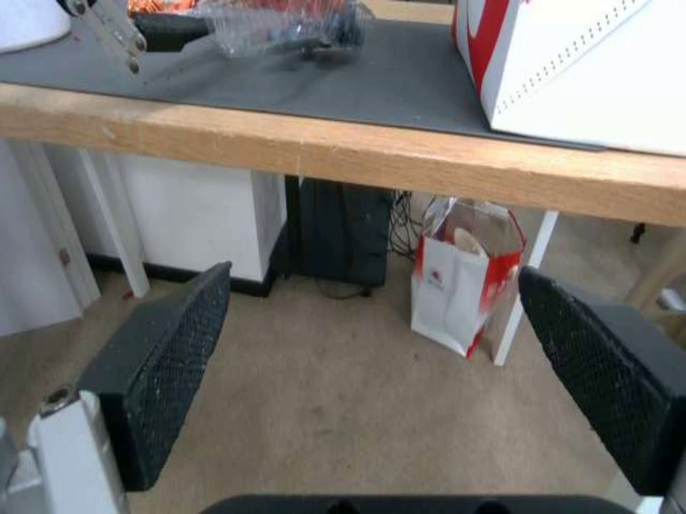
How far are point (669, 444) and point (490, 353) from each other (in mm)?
1185

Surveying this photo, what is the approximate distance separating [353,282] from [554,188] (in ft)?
3.475

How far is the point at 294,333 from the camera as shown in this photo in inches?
46.69

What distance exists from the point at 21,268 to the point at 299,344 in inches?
34.25

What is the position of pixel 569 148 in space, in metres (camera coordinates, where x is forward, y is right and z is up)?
(0.258, 0.169, 0.066)

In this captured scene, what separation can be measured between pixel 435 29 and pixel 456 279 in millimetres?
624

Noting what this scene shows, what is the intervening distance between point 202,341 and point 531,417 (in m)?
1.147

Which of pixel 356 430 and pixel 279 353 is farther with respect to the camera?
pixel 279 353

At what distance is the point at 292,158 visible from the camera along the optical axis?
0.261 metres

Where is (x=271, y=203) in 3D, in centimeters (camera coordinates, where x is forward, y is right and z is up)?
(127.4, -27.2, 16.7)

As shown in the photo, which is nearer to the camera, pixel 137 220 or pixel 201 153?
pixel 201 153

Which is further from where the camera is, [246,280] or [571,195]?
[246,280]

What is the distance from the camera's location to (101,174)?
106.4 centimetres

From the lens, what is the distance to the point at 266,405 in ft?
3.321

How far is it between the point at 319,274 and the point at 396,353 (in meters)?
0.362

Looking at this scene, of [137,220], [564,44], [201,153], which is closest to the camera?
[564,44]

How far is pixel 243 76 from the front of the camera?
34.3 cm

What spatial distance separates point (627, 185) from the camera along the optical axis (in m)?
0.227

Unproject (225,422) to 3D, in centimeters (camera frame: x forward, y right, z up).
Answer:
(97.6, -33.7, -33.6)

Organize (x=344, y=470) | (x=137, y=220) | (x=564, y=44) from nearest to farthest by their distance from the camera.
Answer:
(x=564, y=44)
(x=344, y=470)
(x=137, y=220)

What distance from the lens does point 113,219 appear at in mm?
1131

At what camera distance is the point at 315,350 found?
1143 mm

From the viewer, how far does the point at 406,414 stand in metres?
1.011
